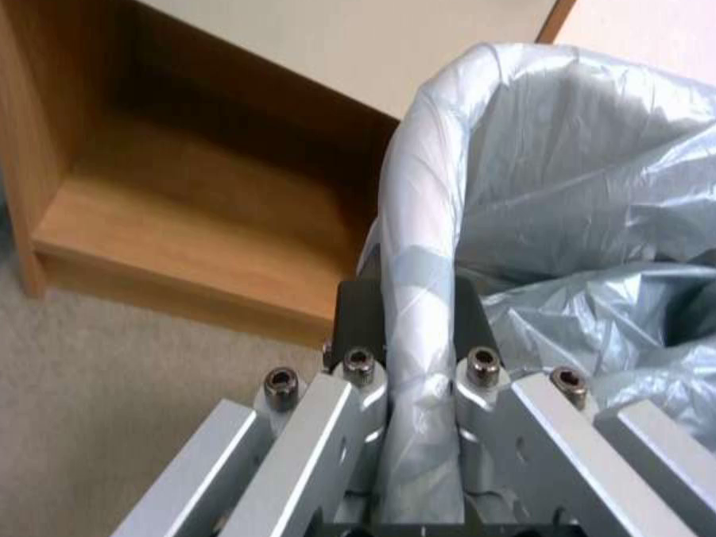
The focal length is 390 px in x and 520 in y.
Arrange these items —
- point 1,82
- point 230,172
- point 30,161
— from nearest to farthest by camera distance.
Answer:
point 1,82 → point 30,161 → point 230,172

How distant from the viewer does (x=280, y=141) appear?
60.0 cm

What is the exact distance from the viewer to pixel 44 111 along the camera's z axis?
1.148 feet

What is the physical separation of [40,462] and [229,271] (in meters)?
0.20

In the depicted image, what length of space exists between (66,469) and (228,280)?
0.617ft

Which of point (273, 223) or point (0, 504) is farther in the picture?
point (273, 223)

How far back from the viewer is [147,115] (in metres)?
0.51

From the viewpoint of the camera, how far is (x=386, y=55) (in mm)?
282

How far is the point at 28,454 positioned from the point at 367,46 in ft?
1.25

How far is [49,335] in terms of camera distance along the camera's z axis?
388 millimetres

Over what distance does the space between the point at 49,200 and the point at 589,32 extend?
30.97 inches

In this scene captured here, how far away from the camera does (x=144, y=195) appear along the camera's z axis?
442 mm

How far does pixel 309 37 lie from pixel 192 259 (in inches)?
9.45

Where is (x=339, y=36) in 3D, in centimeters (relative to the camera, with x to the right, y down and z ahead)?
(-1.3, -12.3, 27.3)

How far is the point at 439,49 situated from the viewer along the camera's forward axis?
0.28 m

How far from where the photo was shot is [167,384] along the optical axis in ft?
1.34

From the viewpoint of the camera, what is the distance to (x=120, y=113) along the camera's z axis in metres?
0.49

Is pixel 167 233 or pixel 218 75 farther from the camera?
pixel 218 75

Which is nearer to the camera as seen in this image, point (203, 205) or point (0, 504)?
point (0, 504)

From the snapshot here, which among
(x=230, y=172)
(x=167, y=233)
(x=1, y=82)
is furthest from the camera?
(x=230, y=172)

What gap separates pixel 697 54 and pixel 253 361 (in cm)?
84.7

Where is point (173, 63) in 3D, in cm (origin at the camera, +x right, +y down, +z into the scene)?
(-26.9, -22.4, 56.1)

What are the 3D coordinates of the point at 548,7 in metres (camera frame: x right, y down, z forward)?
(0.135, -0.139, 0.268)
